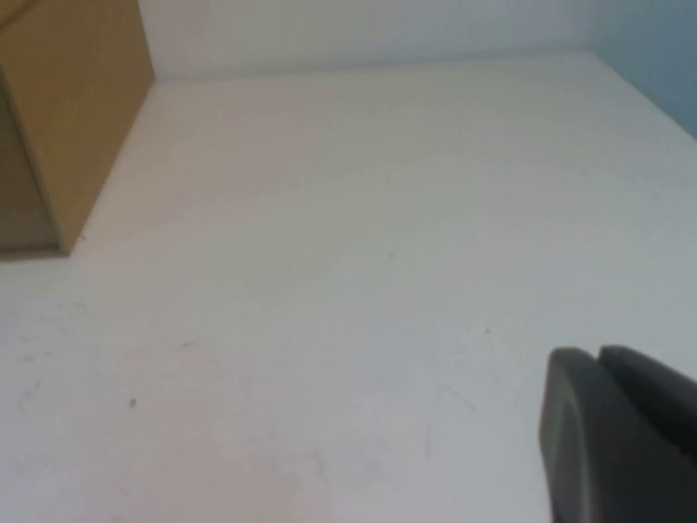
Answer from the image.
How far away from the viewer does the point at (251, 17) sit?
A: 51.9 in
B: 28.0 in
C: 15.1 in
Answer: B
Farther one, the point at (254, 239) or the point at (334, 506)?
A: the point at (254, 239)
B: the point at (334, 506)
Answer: A
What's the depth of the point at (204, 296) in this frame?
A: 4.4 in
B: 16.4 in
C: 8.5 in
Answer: B
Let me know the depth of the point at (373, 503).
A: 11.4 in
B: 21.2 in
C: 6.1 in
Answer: A
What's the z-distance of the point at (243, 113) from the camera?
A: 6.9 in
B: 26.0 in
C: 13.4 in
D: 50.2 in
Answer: B
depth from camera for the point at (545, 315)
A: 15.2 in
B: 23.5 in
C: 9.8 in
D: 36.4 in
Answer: A
